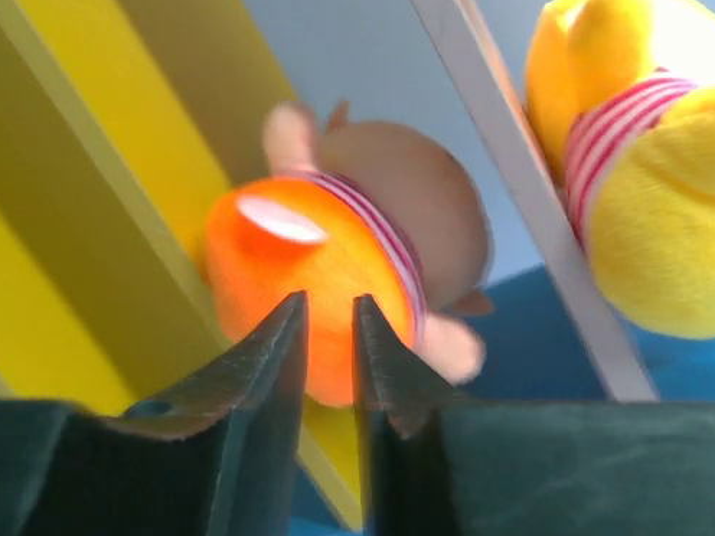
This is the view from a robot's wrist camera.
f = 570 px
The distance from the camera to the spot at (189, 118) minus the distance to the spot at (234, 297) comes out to 63mm.
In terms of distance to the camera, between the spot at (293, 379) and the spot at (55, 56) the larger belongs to the spot at (55, 56).
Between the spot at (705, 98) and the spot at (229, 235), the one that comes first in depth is the spot at (705, 98).
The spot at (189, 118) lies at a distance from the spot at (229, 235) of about 97mm.
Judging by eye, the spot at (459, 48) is 167mm from the camera.
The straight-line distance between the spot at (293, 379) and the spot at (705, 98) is 132mm.
